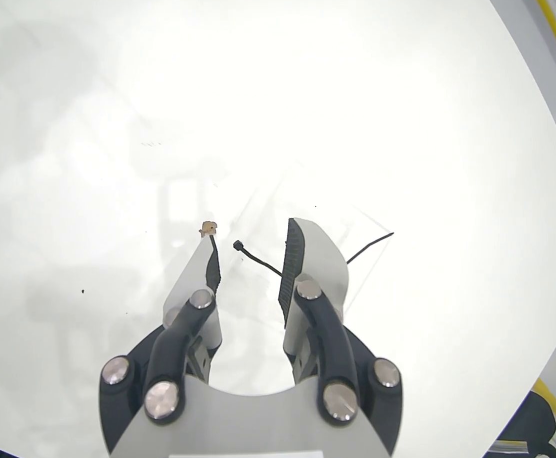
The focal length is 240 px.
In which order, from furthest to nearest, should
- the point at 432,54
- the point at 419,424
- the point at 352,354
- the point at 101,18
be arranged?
the point at 419,424, the point at 432,54, the point at 101,18, the point at 352,354

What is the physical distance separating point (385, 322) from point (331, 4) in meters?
0.296

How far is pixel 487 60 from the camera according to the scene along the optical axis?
0.834 ft

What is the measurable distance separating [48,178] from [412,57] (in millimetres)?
313

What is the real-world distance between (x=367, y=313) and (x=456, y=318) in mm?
129

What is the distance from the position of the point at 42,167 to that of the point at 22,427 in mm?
193

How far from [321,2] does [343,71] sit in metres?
0.057

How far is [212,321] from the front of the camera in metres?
0.082

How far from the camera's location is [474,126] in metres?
0.260

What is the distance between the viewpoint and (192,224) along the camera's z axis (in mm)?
180

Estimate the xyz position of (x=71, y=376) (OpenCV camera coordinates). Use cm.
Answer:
(-15.0, 10.8, 16.6)

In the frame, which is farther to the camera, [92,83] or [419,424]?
[419,424]

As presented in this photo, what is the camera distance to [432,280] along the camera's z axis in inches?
10.70

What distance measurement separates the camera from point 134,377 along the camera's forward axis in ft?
0.213

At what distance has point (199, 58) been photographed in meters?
0.162

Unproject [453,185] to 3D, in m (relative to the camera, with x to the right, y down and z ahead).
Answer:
(0.184, -0.046, 0.262)

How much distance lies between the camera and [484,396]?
34.4 centimetres

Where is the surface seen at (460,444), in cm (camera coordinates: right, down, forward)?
(25.8, 30.5, 34.6)

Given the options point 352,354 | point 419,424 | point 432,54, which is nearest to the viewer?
point 352,354

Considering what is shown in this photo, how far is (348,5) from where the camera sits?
0.193 metres

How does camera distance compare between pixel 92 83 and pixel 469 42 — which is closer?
pixel 92 83

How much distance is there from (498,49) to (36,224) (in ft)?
1.534
